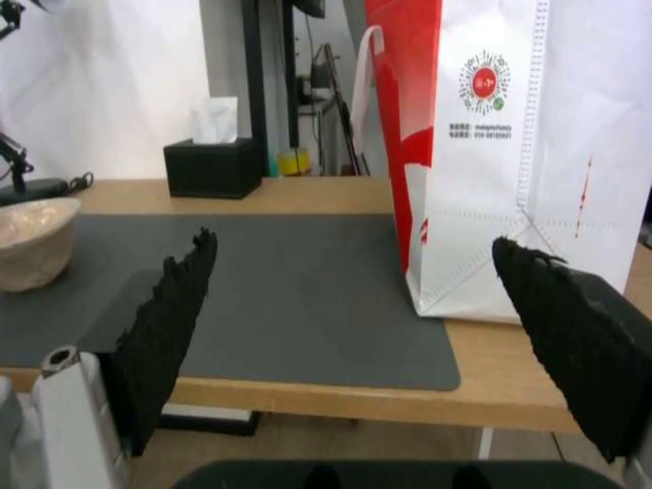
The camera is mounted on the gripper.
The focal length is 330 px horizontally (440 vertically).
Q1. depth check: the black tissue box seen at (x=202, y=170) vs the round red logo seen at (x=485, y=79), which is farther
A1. It's the black tissue box.

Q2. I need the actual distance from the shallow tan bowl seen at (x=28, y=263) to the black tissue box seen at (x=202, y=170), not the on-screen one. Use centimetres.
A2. 39.0cm or so.

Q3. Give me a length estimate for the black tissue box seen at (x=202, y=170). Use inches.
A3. Roughly 9.2in.

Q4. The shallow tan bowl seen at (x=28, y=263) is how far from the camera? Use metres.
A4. 0.436m.

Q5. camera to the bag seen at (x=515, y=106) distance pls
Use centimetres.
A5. 31.9cm or so.

